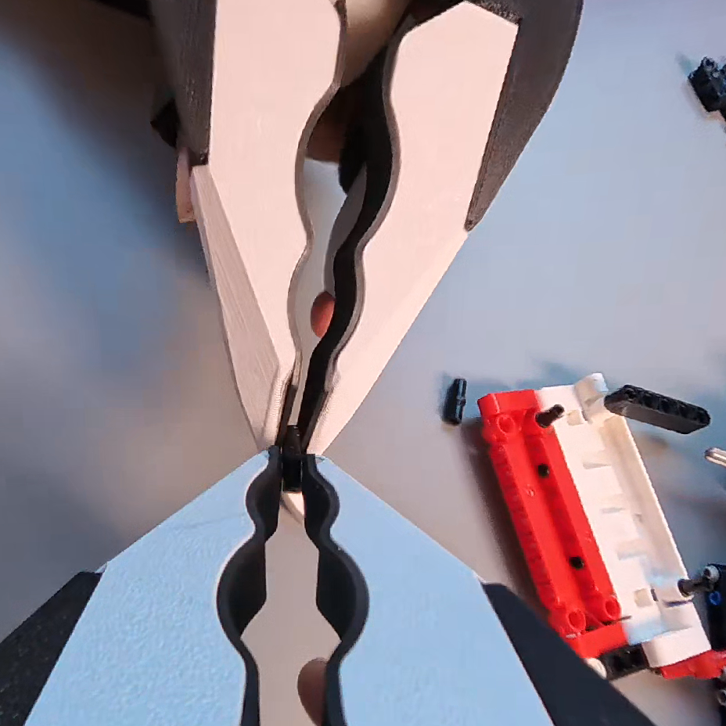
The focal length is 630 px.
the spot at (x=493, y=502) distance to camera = 21 cm.
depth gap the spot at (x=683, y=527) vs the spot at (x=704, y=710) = 3 cm.
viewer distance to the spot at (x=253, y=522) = 10 cm.
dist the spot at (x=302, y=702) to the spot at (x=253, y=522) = 9 cm.
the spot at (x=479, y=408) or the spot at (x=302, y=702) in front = The spot at (x=302, y=702).
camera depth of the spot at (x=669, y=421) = 23 cm.
